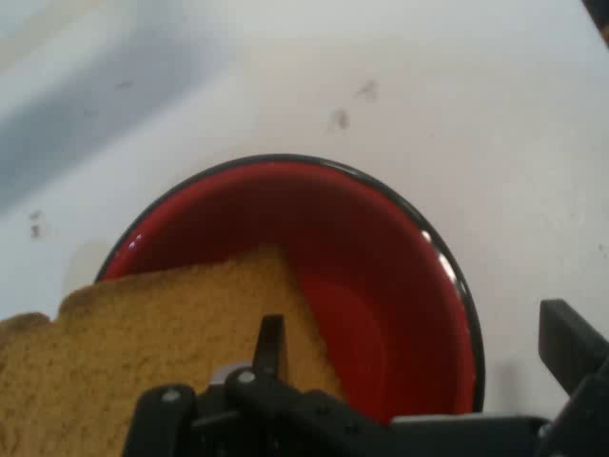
**Question:** I want to know how far the bread at [162, 352] is from the camera. Roughly is fine. Say it as you would aloud.
**Answer:** Two hundred three millimetres.

**Question:** Depth reading at the plate at [380, 285]? Roughly is fine. Say it as you would aloud.
**Answer:** Two hundred fifty-four millimetres.

**Question:** Say the depth of the surface at [160, 56]. Roughly is fine. Say it as you would aloud.
**Answer:** Three hundred twenty-eight millimetres.

**Question:** Quick one: how much further out is the surface at [163, 75] than the surface at [575, 105]? Roughly is fine. Say it as you would aloud.
**Answer:** Sixty-two millimetres.

